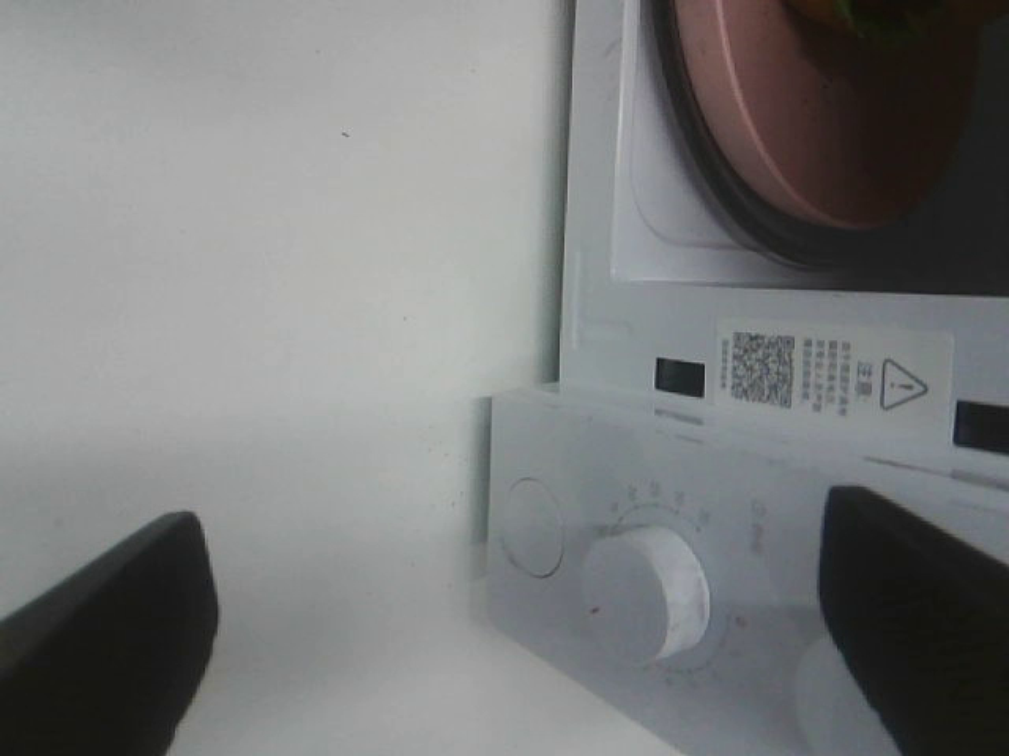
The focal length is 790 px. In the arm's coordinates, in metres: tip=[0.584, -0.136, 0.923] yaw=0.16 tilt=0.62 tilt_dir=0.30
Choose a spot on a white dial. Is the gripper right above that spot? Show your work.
White dial: at (640, 591)
Spot straight below the gripper: (191, 326)
Gap right in the picture ~ 0.084 m
Gap up in the picture ~ -0.063 m
Picture right, in the arm's axes = (cos(yaw), sin(yaw)) = (cos(0.16), sin(0.16)) = (0.987, 0.159)
Picture up, in the arm's axes = (-sin(yaw), cos(yaw)) = (-0.159, 0.987)
Move = gap right * picture right + gap up * picture up = 0.084 * (0.987, 0.159) + (-0.063) * (-0.159, 0.987) = (0.093, -0.049) m
New position = tip + move = (0.584, -0.136) + (0.093, -0.049) = (0.677, -0.185) m
Length of the move = sqrt(0.093**2 + (-0.049)**2) = 0.105 m
Lined up (within 0.02 m)? 0.105 >= 0.02, so no
